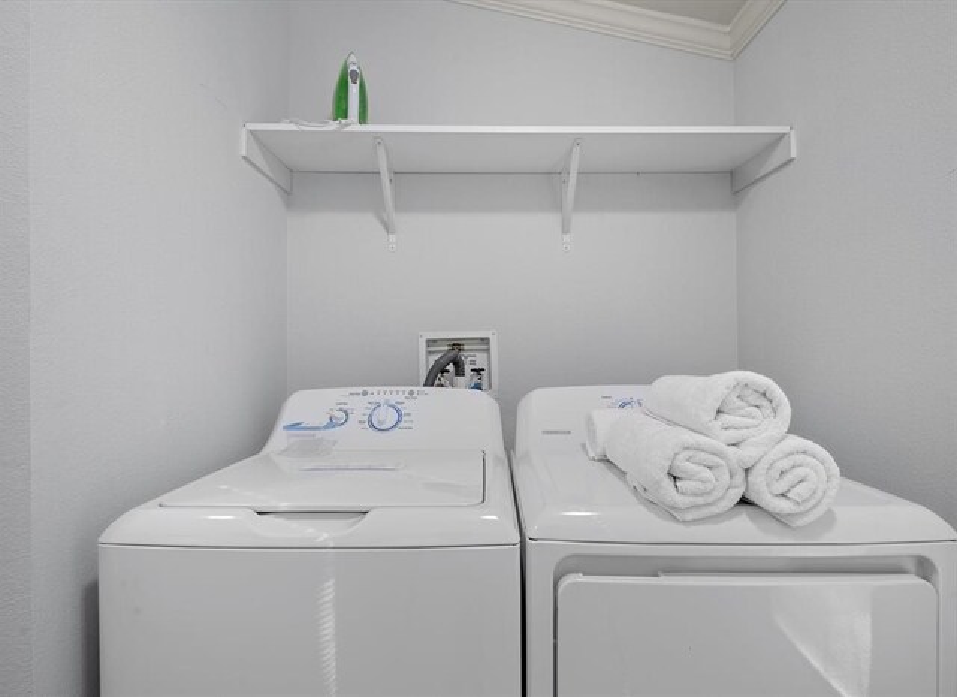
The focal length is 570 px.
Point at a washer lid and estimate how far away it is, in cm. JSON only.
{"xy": [338, 482], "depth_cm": 99.7}
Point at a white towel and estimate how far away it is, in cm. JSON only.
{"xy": [725, 409], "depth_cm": 89.9}
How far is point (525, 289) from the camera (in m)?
1.781
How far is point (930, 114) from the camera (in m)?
1.059
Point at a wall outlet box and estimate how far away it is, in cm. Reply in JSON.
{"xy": [470, 353], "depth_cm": 176.9}
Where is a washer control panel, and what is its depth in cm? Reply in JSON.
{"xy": [388, 415], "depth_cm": 137.1}
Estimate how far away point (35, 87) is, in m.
0.847
